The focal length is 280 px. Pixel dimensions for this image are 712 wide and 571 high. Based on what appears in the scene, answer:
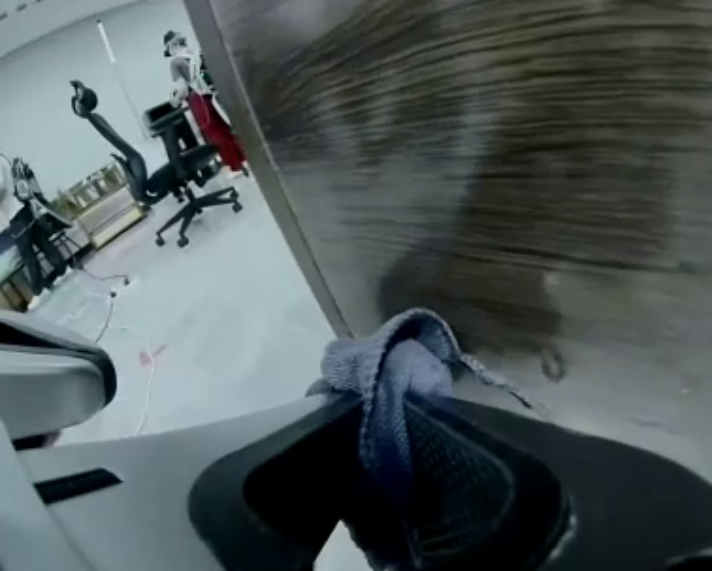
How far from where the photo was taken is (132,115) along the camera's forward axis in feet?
8.803

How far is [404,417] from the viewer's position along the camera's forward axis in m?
0.102

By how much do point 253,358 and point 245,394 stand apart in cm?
11.0

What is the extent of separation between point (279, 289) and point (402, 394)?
0.917 m

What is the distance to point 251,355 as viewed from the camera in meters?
0.776

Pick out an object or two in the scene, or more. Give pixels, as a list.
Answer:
- wood-grain cabinet door (626, 91)
- bunched blue cloth (392, 368)

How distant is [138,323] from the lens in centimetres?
107.7

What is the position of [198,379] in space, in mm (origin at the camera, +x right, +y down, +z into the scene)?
(-444, 272, 758)

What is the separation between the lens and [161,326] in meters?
1.009

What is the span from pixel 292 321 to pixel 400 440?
764 mm

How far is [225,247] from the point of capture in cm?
137.9

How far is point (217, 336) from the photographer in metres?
0.880

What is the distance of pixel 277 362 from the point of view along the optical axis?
73.3 centimetres

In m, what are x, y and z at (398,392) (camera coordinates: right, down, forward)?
(0.015, 0.040, 0.103)
